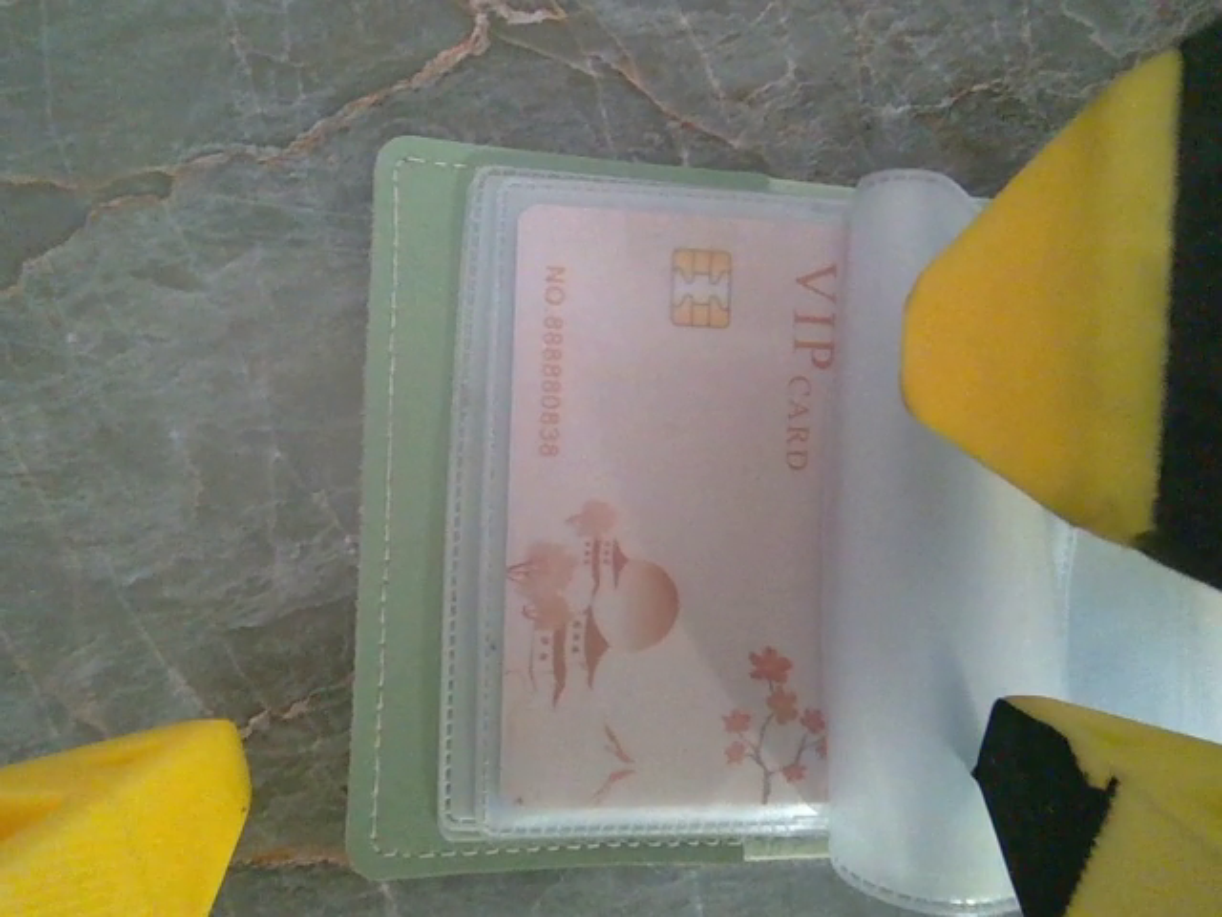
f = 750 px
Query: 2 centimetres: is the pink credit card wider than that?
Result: Yes
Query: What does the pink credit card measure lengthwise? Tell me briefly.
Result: 8.6 centimetres.
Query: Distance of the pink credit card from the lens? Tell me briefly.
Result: Roughly 10.8 centimetres.
